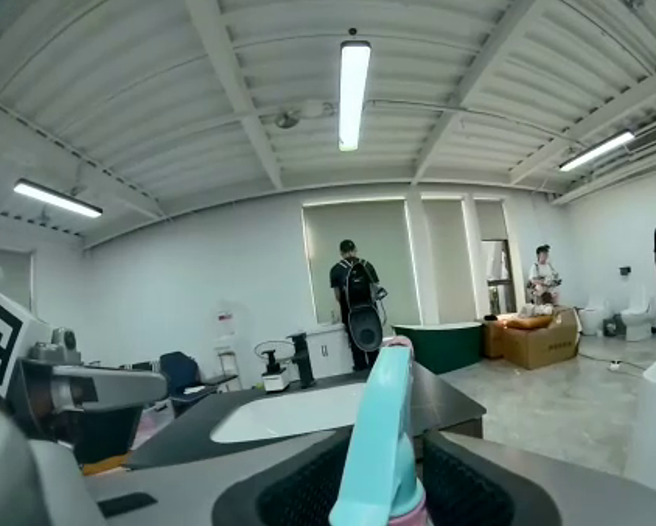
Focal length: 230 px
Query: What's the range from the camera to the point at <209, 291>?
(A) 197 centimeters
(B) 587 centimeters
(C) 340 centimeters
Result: (C) 340 centimeters
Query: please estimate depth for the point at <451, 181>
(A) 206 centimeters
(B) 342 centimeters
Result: (B) 342 centimeters
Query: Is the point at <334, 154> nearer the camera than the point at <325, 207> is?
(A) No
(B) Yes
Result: (B) Yes
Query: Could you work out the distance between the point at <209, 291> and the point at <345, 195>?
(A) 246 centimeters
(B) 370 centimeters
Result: (A) 246 centimeters
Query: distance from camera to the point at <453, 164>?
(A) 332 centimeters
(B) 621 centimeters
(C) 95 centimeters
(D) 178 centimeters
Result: (A) 332 centimeters
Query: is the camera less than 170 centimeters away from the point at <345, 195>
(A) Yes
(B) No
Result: (B) No
